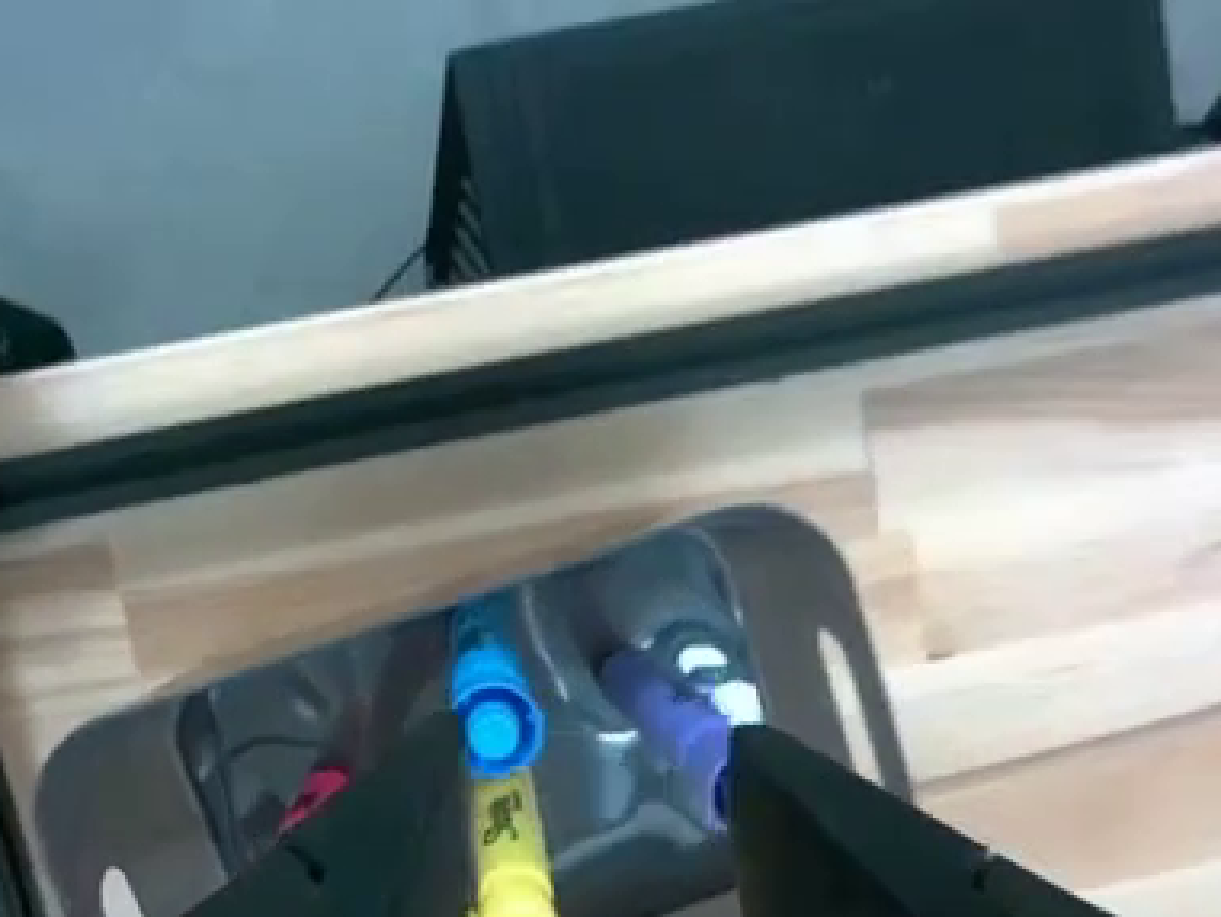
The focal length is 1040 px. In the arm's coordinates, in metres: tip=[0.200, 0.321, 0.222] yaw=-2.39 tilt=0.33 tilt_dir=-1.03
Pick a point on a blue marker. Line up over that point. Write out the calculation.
Blue marker: at (498, 713)
Where the gripper would land: (506, 628)
Error right in the picture ≈ -0.008 m
Error up in the picture ≈ -0.007 m
Picture right, in the arm's axes = (cos(yaw), sin(yaw)) = (cos(-2.39), sin(-2.39)) = (-0.731, -0.683)
Picture up, in the arm's axes = (-sin(yaw), cos(yaw)) = (0.683, -0.731)
Move = error right × picture right + error up × picture up = -0.008 × (-0.731, -0.683) + (-0.007) × (0.683, -0.731) = (0.001, 0.011) m
Target = tip + move = (0.200, 0.321) + (0.001, 0.011) = (0.201, 0.332) m
Length of the move = √(0.001² + 0.011²) = 0.011 m
Already lined up (within 0.02 m)? 0.011 < 0.02, so yes
